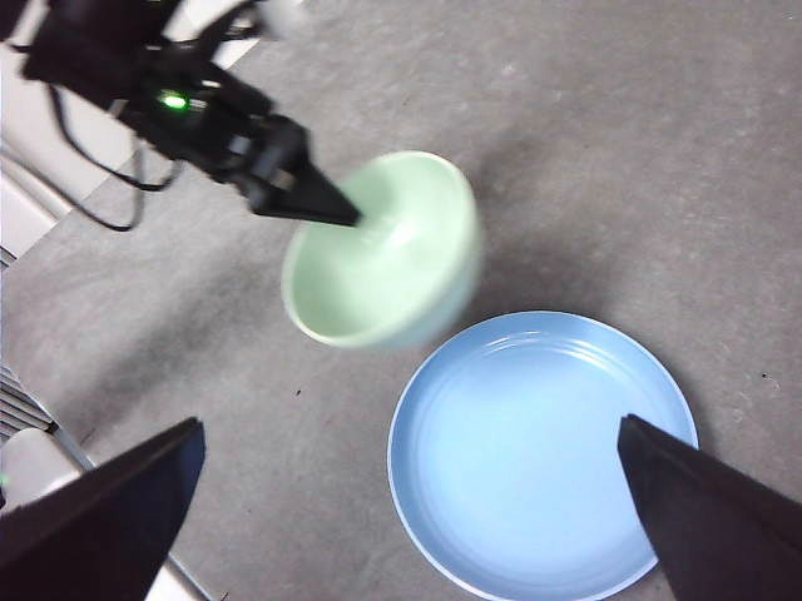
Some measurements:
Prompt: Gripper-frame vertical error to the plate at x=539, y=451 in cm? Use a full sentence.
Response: To bring the jaws onto the plate at x=539, y=451 vertically in the wrist view, the gripper should travel 16.6 cm down.

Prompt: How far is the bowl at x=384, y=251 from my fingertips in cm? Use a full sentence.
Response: From the fingertips, the distance to the bowl at x=384, y=251 comes to 31.5 cm.

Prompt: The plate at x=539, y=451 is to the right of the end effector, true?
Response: Yes.

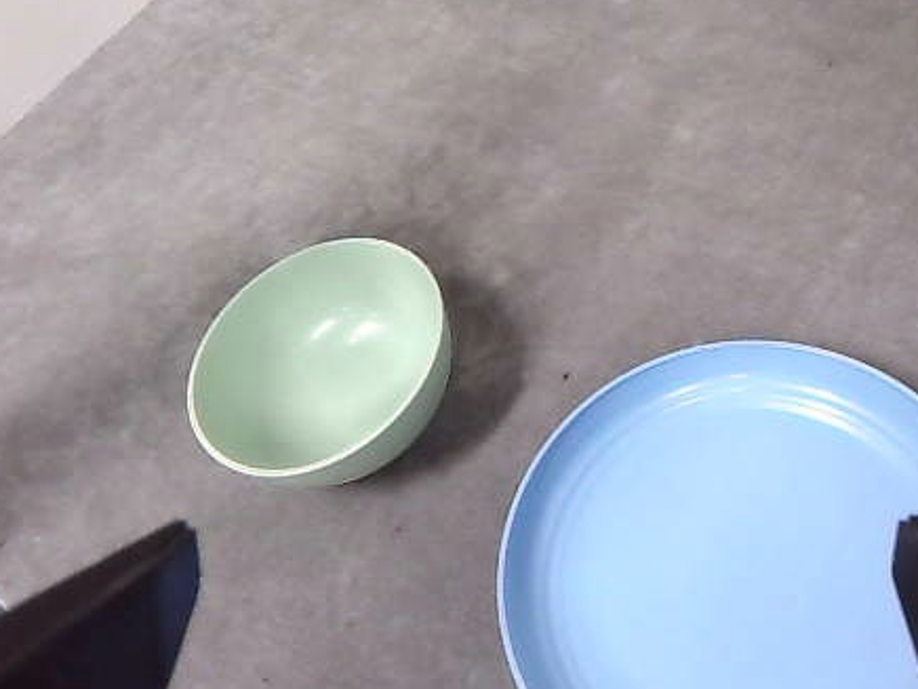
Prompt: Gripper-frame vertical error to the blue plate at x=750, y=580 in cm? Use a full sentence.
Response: To bring the jaws onto the blue plate at x=750, y=580 vertically in the wrist view, the gripper should travel 16.8 cm down.

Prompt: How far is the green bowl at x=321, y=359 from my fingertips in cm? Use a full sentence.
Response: From the fingertips, the distance to the green bowl at x=321, y=359 comes to 41.7 cm.

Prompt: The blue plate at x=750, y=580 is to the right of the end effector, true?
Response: Yes.

